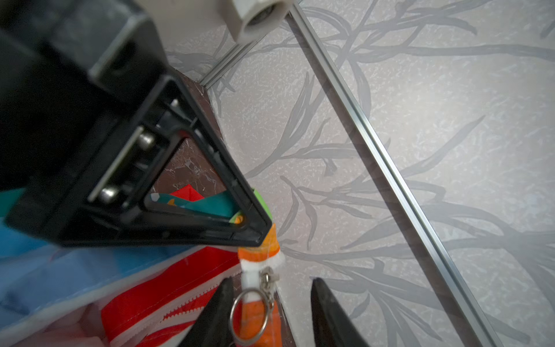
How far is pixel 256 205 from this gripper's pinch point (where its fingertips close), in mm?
37

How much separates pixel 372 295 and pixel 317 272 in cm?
13.6

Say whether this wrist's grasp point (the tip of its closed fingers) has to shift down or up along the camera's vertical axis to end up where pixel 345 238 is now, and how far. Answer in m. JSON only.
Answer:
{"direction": "down", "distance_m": 0.104}

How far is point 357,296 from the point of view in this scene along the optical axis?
1.594ft

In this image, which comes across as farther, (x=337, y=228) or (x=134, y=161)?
(x=337, y=228)

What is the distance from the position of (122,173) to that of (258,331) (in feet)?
0.276

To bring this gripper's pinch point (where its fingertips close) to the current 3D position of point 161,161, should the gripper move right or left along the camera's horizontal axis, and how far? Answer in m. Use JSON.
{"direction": "left", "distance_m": 0.043}

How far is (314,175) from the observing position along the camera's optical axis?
1.838ft

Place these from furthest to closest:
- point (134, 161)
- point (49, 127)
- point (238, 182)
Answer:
point (238, 182) > point (134, 161) > point (49, 127)

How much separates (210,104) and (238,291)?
2.087 feet

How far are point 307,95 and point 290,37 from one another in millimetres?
200

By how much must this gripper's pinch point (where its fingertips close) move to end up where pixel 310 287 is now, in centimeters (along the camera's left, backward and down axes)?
(-11.1, -44.2, 24.0)

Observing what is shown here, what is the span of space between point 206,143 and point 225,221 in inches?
1.52

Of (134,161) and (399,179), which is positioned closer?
(134,161)

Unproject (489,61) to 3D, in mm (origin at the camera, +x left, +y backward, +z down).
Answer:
(-463, -413, -226)

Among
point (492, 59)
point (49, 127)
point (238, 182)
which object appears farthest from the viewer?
point (492, 59)

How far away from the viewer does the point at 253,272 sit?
99mm

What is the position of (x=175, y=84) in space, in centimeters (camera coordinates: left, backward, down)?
(3.3, -6.7, -2.9)

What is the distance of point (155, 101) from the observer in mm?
65

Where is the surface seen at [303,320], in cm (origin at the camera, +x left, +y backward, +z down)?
(-9.2, -53.3, 37.1)

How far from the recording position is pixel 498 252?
15.07 inches

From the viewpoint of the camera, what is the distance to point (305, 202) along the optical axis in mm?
564

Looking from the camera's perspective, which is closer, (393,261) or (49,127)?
(49,127)

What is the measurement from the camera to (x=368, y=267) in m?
0.481

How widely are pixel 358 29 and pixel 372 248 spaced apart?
548 millimetres

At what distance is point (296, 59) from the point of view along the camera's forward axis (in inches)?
24.16

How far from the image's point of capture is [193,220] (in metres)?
0.091
